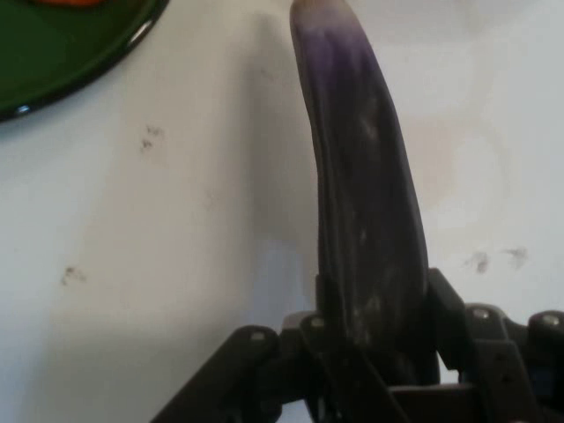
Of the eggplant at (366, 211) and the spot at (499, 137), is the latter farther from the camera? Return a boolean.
true
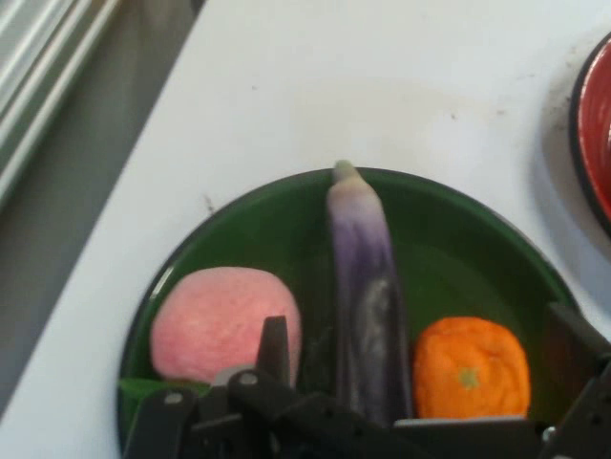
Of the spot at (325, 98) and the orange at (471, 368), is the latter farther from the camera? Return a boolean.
false
